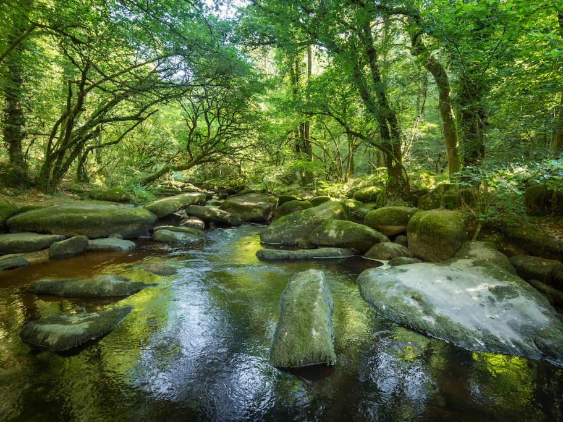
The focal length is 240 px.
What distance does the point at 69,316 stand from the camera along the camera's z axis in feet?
12.2

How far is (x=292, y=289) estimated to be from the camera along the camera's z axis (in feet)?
14.3

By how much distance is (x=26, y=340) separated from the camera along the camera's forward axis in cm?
330

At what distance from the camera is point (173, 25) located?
6.04 meters

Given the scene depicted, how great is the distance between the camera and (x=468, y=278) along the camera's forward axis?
4.21 m

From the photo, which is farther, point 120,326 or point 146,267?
point 146,267

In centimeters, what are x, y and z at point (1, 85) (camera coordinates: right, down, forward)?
(-851, -382, 758)

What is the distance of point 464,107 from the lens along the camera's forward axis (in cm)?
482

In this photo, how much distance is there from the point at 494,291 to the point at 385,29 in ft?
26.6

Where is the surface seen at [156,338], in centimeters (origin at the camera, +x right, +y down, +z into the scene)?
(-174, 179, 343)

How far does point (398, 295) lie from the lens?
4.18 m

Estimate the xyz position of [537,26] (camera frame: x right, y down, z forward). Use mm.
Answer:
(4487, -3231, 4113)

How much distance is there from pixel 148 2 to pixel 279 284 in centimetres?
702

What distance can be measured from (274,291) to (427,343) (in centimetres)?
272

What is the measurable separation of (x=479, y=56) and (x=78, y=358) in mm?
7938

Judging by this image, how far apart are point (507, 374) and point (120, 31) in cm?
993

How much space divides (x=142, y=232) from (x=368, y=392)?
9.59 meters

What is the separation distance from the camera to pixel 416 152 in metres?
14.0

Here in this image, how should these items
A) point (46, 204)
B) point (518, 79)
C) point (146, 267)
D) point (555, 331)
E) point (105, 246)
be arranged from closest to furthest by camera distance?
point (555, 331) < point (518, 79) < point (146, 267) < point (105, 246) < point (46, 204)

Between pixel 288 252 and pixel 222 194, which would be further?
pixel 222 194

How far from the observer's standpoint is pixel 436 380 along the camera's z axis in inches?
105

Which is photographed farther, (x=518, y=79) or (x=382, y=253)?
(x=382, y=253)

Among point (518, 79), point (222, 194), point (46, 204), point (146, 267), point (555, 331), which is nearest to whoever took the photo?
point (555, 331)
